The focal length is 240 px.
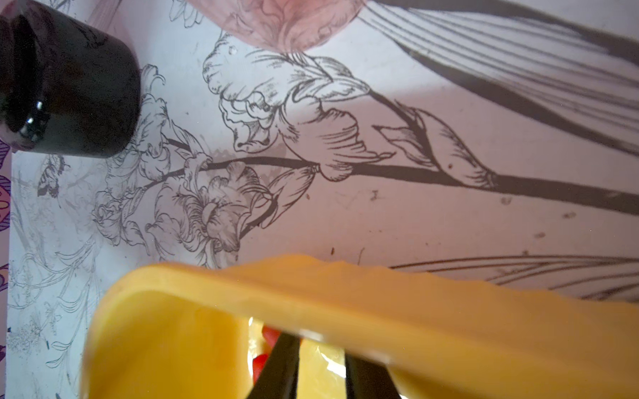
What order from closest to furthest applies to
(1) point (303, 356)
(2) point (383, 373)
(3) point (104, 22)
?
(2) point (383, 373) → (1) point (303, 356) → (3) point (104, 22)

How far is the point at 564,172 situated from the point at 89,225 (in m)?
0.33

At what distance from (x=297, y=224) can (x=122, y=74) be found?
0.17m

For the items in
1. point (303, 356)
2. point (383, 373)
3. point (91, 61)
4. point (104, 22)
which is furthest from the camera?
point (104, 22)

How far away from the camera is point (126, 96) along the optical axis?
0.569ft

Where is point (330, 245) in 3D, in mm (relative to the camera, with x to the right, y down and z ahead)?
(5, 19, 111)

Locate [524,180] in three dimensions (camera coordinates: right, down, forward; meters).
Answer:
(0.067, -0.006, 0.078)

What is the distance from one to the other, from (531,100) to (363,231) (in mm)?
71

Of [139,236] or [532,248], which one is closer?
[532,248]

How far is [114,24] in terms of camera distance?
19.6 centimetres

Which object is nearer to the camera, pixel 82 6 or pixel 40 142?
pixel 40 142

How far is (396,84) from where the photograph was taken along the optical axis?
0.313ft

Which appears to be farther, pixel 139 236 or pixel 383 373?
pixel 139 236

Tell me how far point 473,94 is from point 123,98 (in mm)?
218

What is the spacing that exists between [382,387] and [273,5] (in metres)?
0.16

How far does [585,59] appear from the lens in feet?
0.23

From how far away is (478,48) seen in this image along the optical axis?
0.08 m

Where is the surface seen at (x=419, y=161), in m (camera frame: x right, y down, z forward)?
(0.039, -0.014, 0.092)

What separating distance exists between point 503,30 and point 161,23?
8.03 inches

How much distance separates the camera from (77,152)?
0.579 ft

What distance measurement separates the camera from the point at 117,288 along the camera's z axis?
66 mm

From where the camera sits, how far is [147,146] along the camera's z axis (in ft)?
0.58

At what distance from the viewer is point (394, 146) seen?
9.7 centimetres
